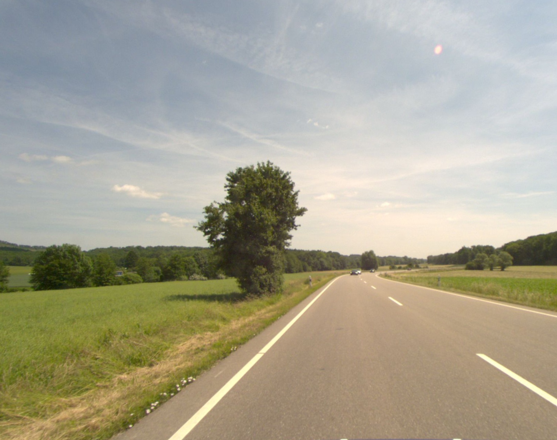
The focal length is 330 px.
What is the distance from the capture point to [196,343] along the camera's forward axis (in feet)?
30.0

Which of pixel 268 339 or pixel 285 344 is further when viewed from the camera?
pixel 268 339

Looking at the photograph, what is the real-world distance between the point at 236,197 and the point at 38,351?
17.0 m

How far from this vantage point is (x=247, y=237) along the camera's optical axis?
22212 mm

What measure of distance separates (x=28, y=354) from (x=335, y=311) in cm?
874

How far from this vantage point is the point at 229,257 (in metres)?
22.7

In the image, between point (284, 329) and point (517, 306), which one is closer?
point (284, 329)

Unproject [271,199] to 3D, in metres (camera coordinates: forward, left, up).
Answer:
(22.75, 0.28, 1.31)

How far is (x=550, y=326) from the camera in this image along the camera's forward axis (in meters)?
7.49

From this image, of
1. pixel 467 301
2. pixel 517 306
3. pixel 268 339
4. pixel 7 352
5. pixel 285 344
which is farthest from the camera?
pixel 467 301

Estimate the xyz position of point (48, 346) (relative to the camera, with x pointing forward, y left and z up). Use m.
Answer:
(9.08, 5.49, -3.14)

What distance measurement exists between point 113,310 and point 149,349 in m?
9.25

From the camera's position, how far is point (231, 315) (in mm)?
13453

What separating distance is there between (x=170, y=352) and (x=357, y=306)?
8.31 meters

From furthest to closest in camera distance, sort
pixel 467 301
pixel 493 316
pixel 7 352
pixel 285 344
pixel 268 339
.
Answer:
pixel 467 301
pixel 493 316
pixel 7 352
pixel 268 339
pixel 285 344

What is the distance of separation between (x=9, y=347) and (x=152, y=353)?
422 cm

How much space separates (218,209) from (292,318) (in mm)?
12622

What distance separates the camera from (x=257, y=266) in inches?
934

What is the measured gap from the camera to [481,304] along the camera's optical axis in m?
12.7

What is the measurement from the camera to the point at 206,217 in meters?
22.9

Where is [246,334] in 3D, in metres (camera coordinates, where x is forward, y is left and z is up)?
(8.78, 0.80, -3.00)

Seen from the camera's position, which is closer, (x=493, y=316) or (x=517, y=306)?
(x=493, y=316)

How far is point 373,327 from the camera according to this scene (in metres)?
8.66
